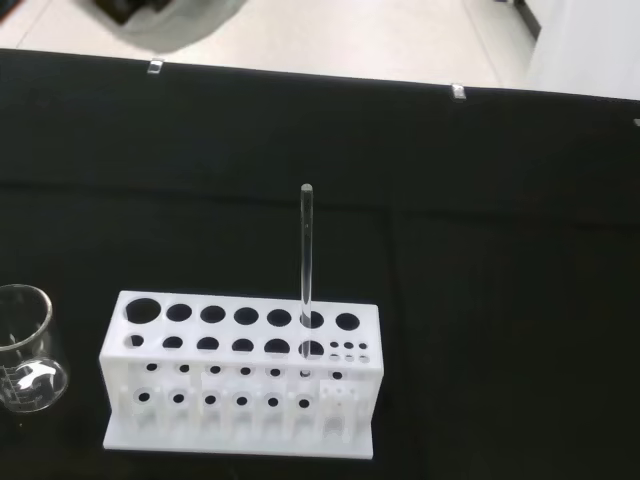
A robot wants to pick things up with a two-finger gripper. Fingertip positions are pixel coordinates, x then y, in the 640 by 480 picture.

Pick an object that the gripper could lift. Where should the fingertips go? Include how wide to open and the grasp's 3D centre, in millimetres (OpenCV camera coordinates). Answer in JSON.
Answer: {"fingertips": [[266, 220], [339, 213]], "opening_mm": 53, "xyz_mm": [-14, -17, 436]}

